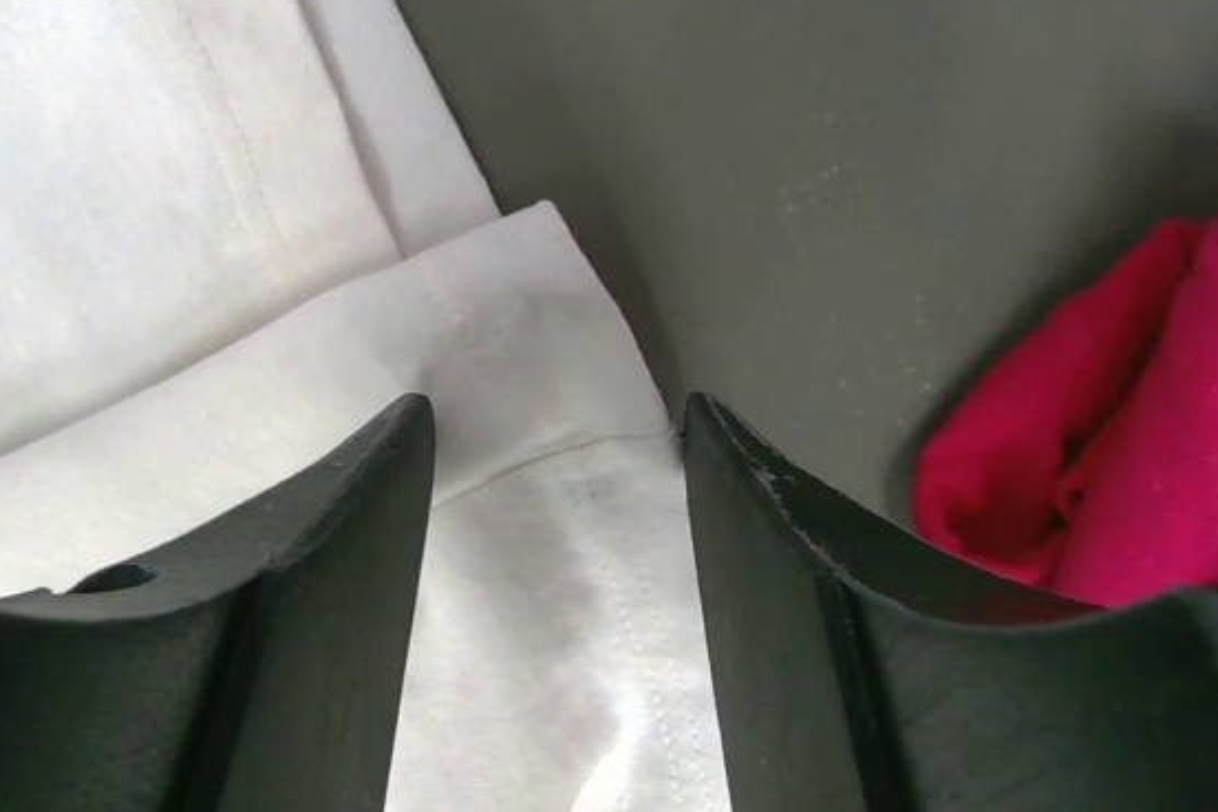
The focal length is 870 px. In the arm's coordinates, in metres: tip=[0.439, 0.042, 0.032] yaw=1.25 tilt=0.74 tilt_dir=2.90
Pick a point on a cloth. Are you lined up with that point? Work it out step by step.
Cloth: pixel (1106, 473)
Spot straight below the gripper: (564, 393)
Gap right in the image ~ 0.088 m
Gap up in the image ~ -0.005 m
Image right, in the arm's axes = (cos(yaw), sin(yaw)) = (cos(1.25), sin(1.25)) = (0.315, 0.949)
Image up, in the arm's axes = (-sin(yaw), cos(yaw)) = (-0.949, 0.315)
Move = gap right * image right + gap up * image up = 0.088 * (0.315, 0.949) + (-0.005) * (-0.949, 0.315) = (0.032, 0.082) m
Goal = tip + move = (0.439, 0.042) + (0.032, 0.082) = (0.471, 0.124) m
Length of the move = sqrt(0.032**2 + 0.082**2) = 0.088 m
Lined up (within 0.02 m)? 0.088 >= 0.02, so no
